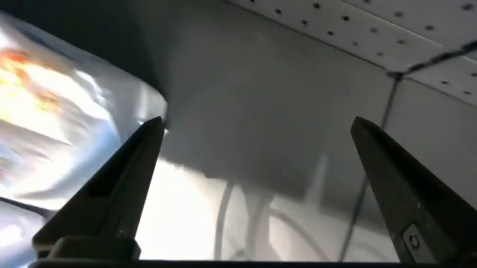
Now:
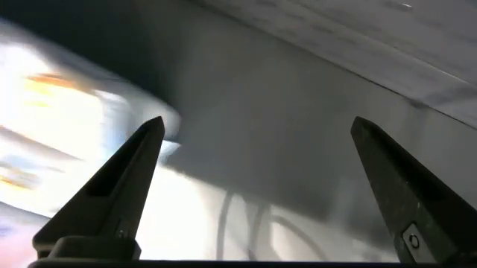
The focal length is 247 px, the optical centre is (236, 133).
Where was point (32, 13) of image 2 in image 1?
out of view
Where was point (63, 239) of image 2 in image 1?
on the gripper
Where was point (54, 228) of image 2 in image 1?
on the gripper
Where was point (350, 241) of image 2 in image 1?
[339, 227]
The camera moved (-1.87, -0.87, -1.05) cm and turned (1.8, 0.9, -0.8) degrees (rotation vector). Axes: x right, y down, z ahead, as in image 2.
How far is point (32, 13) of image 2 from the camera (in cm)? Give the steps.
Match in image 1: out of view, so can't triangulate
Estimated depth ~ 22.1 cm
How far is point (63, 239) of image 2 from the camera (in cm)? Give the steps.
Match in image 1: it moves with the camera, so can't triangulate
Estimated depth ~ 6.3 cm
